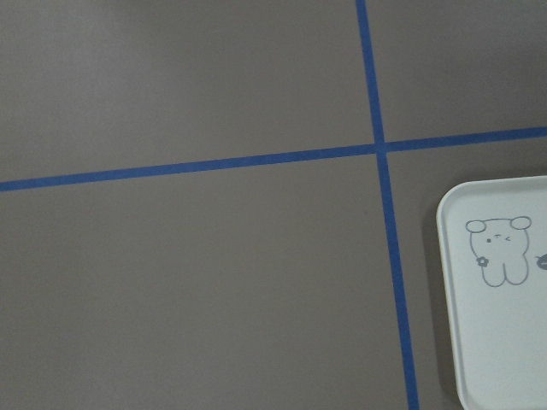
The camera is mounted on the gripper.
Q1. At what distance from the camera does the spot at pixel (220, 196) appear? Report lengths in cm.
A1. In this image, the depth of the spot at pixel (220, 196) is roughly 39.2 centimeters.

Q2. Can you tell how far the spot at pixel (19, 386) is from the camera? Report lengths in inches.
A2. In this image, the depth of the spot at pixel (19, 386) is roughly 15.2 inches.

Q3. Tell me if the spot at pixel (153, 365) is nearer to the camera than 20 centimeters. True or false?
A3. False

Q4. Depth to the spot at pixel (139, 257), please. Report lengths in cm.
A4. The z-distance from the camera to the spot at pixel (139, 257) is 39.1 centimeters.

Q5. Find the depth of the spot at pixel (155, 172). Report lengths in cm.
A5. The spot at pixel (155, 172) is at a depth of 39.8 centimeters.

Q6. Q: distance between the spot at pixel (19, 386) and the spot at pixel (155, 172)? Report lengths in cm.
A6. The spot at pixel (19, 386) and the spot at pixel (155, 172) are 24.8 centimeters apart.

